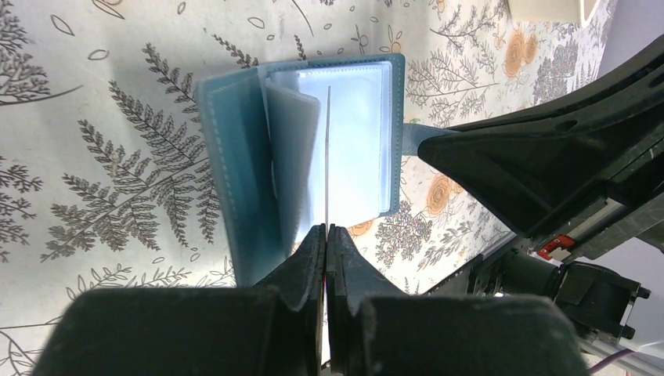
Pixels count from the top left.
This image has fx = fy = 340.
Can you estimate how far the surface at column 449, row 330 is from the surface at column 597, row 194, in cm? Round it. 16 cm
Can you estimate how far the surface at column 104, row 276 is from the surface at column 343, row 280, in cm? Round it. 11 cm
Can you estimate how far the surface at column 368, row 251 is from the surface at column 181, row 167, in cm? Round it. 16 cm
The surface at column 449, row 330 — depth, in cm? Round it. 3 cm
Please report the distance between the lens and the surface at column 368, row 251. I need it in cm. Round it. 26 cm
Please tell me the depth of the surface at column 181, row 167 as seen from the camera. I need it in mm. 150 mm
